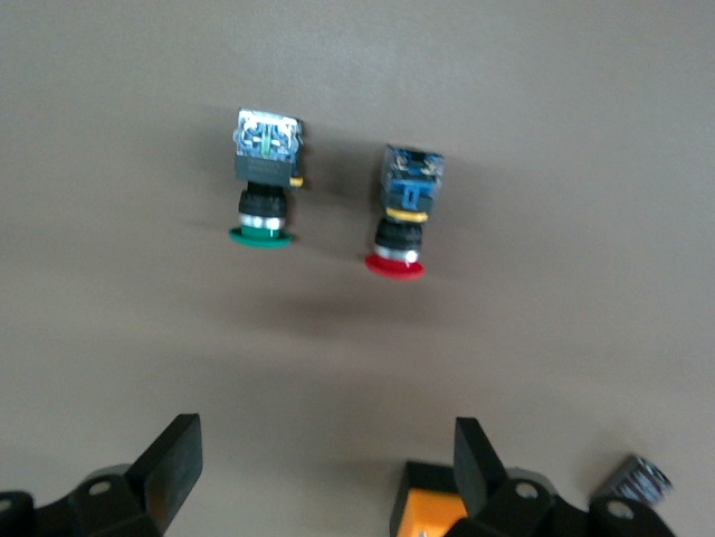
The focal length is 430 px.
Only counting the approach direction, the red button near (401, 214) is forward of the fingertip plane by 94 mm.
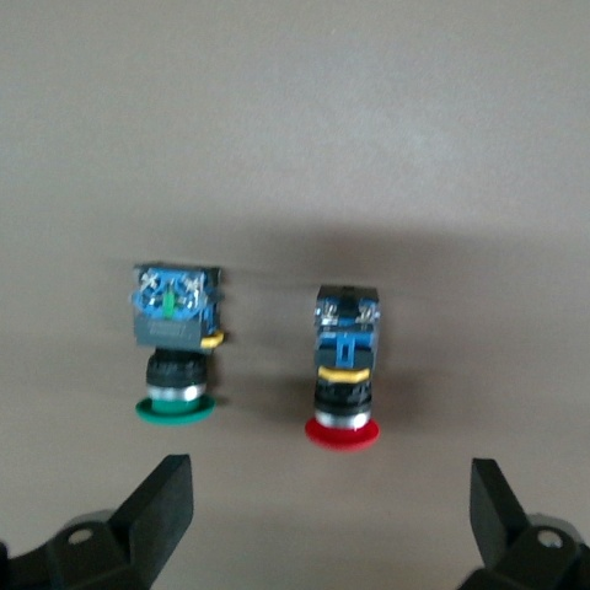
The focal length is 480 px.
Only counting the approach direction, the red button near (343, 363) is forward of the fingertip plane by 61 mm.
